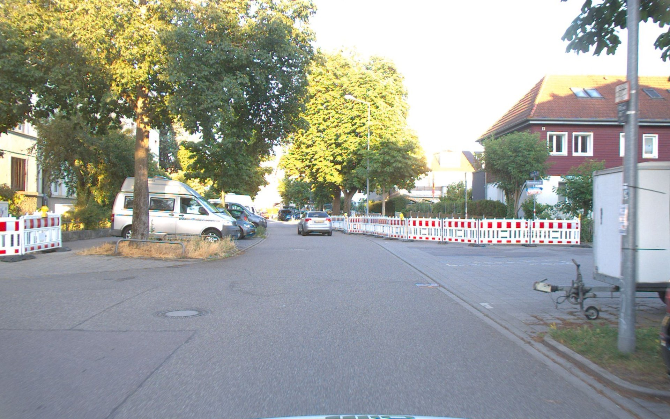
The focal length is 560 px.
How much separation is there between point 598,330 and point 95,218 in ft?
73.3

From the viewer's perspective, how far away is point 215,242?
816 inches

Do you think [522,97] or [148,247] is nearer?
[148,247]

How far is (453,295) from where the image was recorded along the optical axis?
10.5 meters

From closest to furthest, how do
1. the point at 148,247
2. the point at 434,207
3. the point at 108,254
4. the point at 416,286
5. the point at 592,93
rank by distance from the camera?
the point at 416,286 → the point at 108,254 → the point at 148,247 → the point at 592,93 → the point at 434,207

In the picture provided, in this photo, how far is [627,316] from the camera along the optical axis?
18.8 feet

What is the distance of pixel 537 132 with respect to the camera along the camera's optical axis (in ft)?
97.9

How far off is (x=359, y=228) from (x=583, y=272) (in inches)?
1123

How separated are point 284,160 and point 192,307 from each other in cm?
4522

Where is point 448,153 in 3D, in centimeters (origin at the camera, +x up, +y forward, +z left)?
(614, 6944, -1332)

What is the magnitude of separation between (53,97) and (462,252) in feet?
47.5

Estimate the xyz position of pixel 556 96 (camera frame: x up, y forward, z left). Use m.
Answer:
(5.93, 32.10, -12.29)

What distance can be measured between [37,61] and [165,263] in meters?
6.04

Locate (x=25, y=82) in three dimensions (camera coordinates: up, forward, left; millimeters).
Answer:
(3017, 14400, 8045)

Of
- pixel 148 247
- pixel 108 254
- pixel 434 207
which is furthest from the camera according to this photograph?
pixel 434 207

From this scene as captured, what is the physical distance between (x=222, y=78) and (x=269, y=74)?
1472 millimetres

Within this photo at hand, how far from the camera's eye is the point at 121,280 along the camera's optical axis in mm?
12314

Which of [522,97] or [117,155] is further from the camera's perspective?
[522,97]

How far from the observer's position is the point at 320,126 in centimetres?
5219

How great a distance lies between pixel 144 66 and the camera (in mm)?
15348

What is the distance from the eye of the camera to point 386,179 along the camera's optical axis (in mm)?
36833

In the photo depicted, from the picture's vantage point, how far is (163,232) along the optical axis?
70.0 feet

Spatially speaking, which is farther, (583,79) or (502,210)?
(583,79)
